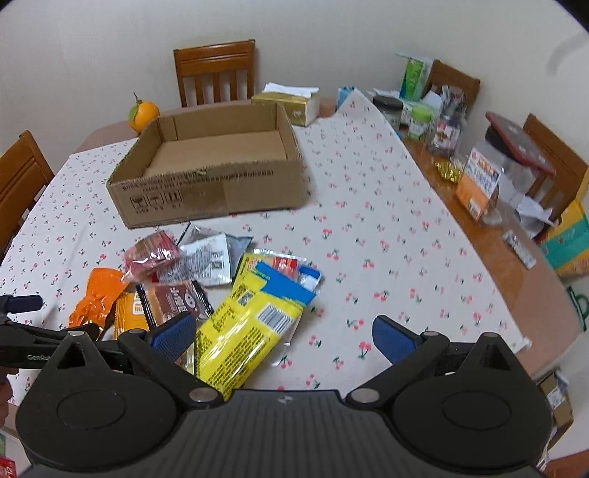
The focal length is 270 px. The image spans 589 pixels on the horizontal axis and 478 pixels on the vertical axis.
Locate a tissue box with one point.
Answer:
(287, 103)

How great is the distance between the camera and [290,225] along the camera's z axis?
0.35m

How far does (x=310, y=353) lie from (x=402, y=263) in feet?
0.52

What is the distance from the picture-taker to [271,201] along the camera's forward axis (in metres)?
0.35

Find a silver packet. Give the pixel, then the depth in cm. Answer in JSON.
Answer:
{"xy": [206, 263], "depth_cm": 28.3}

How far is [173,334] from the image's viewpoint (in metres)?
0.11

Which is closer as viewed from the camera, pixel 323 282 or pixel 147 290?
pixel 147 290

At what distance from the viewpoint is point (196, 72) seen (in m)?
1.04

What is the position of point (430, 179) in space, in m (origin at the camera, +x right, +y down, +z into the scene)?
(0.268, -0.134, 0.441)

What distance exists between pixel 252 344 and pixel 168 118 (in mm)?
461

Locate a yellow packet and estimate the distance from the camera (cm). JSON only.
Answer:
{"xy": [250, 324], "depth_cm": 22.1}

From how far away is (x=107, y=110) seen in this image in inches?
43.72

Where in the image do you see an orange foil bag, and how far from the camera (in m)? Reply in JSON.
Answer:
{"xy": [94, 298], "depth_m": 0.245}

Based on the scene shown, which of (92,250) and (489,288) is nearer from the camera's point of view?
(489,288)

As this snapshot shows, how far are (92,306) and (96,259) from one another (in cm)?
9.8

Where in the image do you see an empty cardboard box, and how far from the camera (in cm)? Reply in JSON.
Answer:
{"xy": [214, 180], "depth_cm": 31.3}

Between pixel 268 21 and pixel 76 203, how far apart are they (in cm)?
119.1

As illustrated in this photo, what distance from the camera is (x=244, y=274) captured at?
265 millimetres

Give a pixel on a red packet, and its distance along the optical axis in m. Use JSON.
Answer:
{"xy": [153, 254], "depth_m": 0.264}

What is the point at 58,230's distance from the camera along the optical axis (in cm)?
34.7

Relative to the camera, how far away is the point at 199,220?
35.6 centimetres

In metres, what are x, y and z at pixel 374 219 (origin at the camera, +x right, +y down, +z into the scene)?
(0.122, -0.044, 0.361)

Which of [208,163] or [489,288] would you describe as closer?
[489,288]
